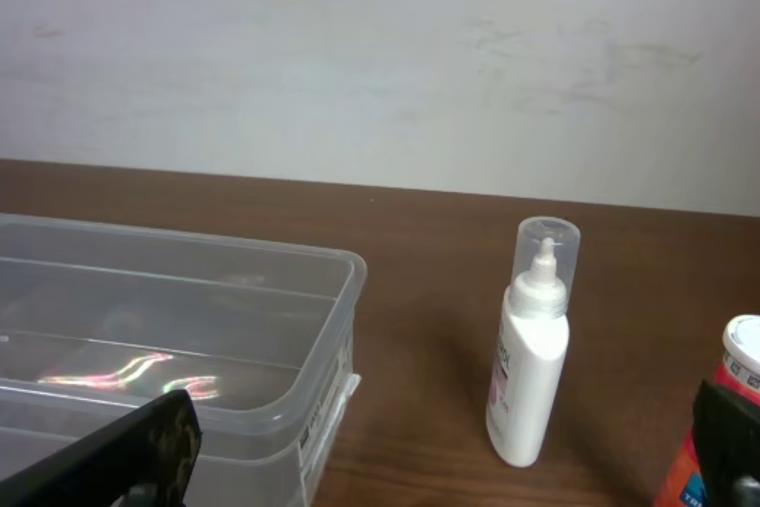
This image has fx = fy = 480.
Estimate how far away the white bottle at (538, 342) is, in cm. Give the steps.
Real span ~ 3.5 cm
Opposite edges: (498, 336), (568, 347)
Apparent span = sqrt((568 - 498)**2 + (347 - 336)**2) = 71 px
Distance from the camera = focal length * real span / apparent span = 480 * 3.5 / 71 = 23.7 cm
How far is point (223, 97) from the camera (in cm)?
60.2
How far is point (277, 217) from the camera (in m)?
0.55
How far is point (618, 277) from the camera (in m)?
0.47
